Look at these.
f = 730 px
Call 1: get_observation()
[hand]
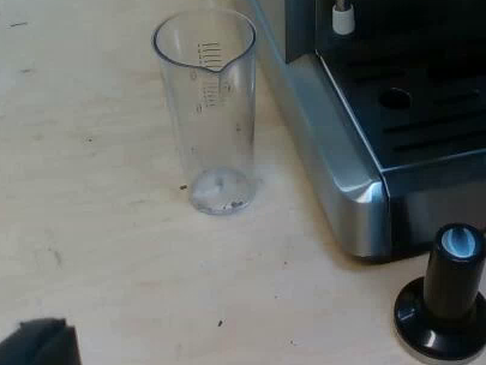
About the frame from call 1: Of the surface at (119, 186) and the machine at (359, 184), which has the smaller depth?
machine at (359, 184)
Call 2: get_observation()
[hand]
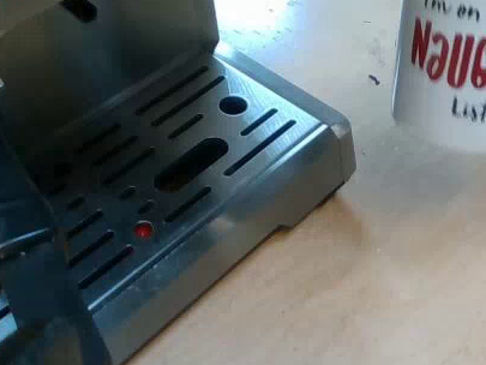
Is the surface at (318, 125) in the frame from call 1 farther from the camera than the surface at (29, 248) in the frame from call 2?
Yes.
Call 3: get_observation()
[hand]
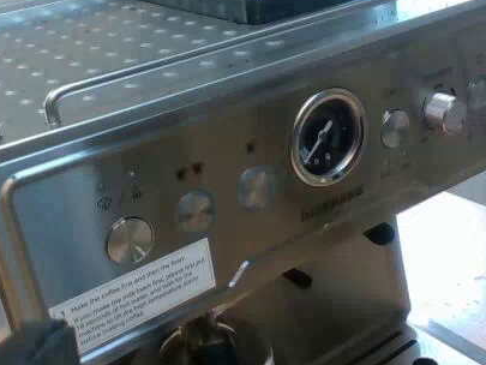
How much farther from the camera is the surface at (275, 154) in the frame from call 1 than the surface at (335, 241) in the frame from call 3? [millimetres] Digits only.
121
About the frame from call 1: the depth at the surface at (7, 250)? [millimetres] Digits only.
424
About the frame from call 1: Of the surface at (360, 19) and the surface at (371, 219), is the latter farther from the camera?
No.
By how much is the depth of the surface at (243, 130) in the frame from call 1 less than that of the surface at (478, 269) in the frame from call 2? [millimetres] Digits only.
65
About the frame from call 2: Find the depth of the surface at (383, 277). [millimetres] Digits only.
456
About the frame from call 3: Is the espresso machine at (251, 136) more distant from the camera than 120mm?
Yes.
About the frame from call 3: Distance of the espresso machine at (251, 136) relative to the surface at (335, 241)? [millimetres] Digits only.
78
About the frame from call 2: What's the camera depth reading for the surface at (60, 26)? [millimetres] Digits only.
410
